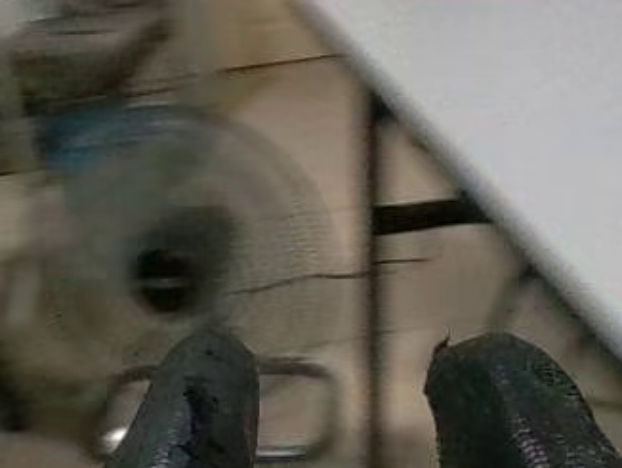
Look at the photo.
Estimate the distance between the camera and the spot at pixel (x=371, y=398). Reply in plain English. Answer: The depth of the spot at pixel (x=371, y=398) is 0.816 m.
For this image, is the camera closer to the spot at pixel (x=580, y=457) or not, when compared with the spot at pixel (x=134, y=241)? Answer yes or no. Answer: Yes.
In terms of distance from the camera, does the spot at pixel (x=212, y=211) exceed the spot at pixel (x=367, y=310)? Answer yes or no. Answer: Yes.
